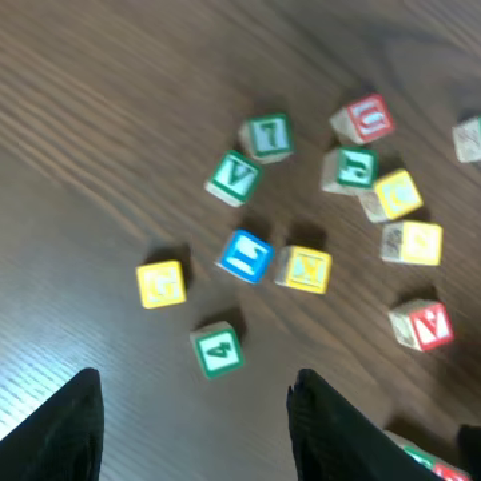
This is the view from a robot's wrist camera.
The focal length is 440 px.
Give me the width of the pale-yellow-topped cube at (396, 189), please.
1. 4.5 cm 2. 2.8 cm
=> 2
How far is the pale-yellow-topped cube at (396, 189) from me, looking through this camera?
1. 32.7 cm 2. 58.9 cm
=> 1
